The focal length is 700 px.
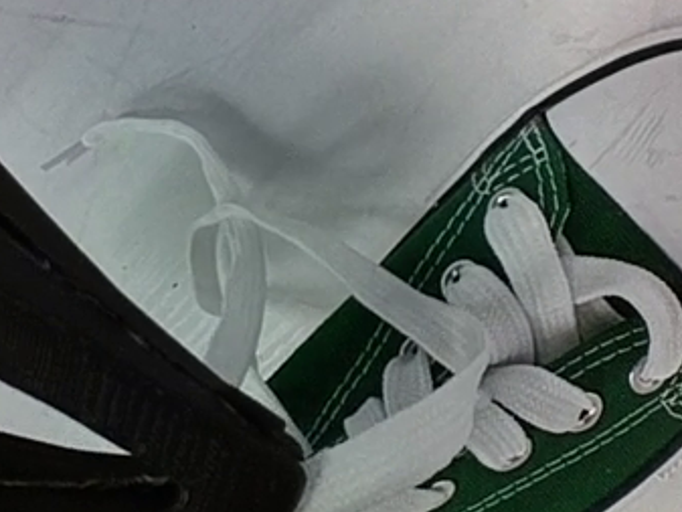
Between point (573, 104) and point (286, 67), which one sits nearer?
point (573, 104)

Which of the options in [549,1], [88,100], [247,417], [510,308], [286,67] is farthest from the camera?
[88,100]

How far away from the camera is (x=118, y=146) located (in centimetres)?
22.7

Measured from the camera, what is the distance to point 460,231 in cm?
15.0

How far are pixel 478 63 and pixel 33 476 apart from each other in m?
0.16

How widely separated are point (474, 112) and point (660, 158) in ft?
0.22

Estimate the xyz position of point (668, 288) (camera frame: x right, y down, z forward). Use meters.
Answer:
(0.067, 0.007, 0.132)

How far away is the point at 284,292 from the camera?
204mm

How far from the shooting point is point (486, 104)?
0.19 meters

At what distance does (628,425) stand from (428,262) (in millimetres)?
58

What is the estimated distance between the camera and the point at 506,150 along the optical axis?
0.15 meters

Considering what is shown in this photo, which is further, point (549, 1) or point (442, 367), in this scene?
point (549, 1)

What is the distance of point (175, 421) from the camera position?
7.8 centimetres

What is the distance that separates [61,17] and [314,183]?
126mm

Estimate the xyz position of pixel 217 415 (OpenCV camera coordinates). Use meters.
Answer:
(-0.014, 0.019, 0.080)

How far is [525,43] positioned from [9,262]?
160 millimetres

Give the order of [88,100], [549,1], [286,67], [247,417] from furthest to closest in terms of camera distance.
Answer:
1. [88,100]
2. [286,67]
3. [549,1]
4. [247,417]

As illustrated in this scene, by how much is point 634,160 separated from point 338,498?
9.3cm

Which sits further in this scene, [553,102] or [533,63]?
[533,63]

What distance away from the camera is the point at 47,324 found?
0.07 m

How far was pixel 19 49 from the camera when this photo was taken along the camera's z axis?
0.807 feet

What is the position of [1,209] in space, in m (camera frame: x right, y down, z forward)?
(-0.043, -0.006, 0.081)

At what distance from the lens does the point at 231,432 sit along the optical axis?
0.265 ft
